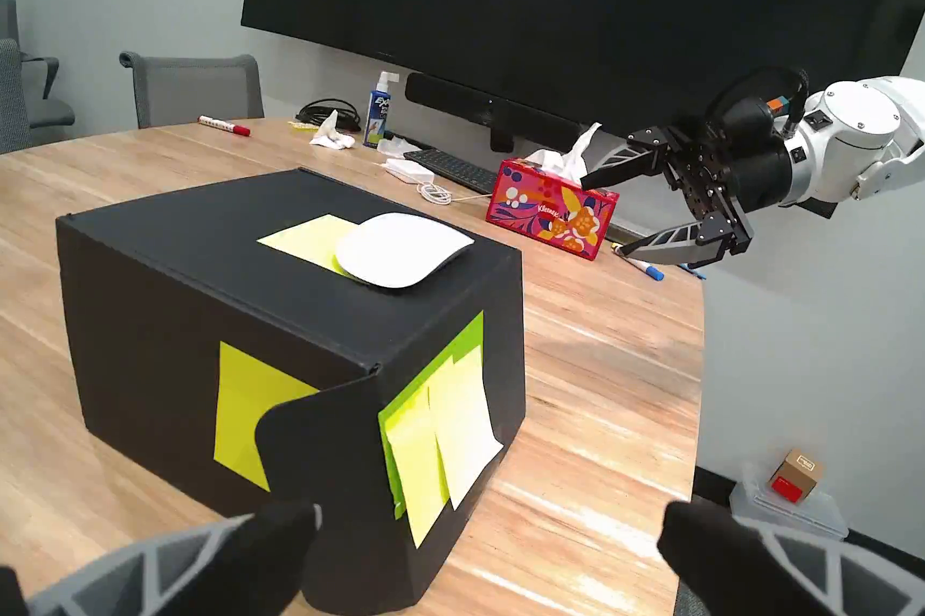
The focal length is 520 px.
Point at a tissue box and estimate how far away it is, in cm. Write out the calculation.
Pixel: (535, 202)
Edge pixels: (494, 189), (607, 227)
Span in the image = sqrt((607 - 494)**2 + (227 - 189)**2) = 119 px
Real span ~ 22.4 cm
Distance from the camera = focal length * real span / span in the image = 520 * 22.4 / 119 = 97.9 cm
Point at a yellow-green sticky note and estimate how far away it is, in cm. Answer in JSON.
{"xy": [252, 388], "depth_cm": 25.2}
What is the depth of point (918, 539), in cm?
155.5
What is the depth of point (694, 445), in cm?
54.5
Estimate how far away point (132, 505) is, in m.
0.297
